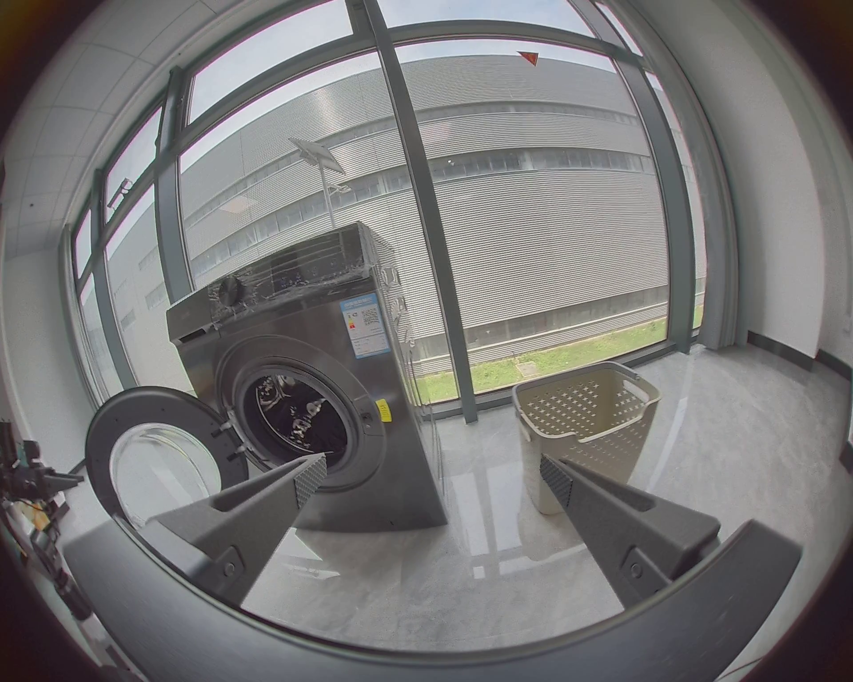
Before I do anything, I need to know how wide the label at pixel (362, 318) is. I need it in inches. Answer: Approx. 2.6 inches.
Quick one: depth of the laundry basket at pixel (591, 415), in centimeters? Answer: Approx. 67.1 centimeters.
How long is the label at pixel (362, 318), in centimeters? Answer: Approx. 10.6 centimeters.
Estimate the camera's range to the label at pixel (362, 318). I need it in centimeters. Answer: Approx. 39.6 centimeters.
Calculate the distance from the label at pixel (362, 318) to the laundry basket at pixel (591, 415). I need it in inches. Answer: Approx. 31.1 inches.
